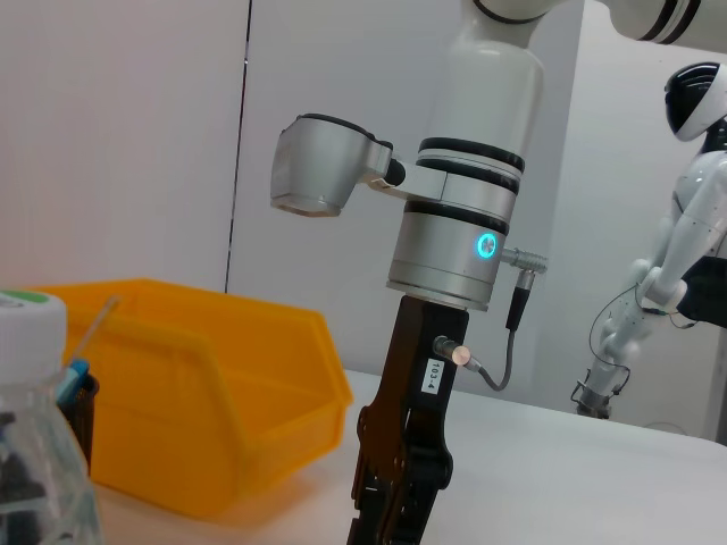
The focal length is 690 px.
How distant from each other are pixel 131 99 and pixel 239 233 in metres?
0.26

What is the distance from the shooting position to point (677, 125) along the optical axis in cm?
193.5

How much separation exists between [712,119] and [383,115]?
1434mm

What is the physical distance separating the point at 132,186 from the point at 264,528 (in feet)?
1.30

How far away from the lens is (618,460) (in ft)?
2.04

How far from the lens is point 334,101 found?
852mm

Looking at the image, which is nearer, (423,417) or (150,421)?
(423,417)

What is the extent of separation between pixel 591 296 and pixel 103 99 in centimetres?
226.8

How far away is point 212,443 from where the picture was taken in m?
0.41

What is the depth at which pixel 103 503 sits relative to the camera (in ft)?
1.45

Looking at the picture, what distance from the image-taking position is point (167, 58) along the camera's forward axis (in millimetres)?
724

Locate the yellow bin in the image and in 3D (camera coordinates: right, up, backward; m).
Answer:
[206, 397], at (-0.088, -0.072, -0.407)

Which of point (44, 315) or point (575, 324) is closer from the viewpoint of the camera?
point (44, 315)

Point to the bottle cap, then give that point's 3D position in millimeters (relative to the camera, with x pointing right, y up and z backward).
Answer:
[28,329], at (-72, -12, -155)

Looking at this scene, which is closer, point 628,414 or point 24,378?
point 24,378

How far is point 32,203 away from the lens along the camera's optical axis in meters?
0.57

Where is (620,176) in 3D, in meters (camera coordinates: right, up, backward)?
(0.965, 0.361, -2.544)

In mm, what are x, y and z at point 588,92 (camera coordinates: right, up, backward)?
(845, 666, -2535)

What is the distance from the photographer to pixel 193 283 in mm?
835
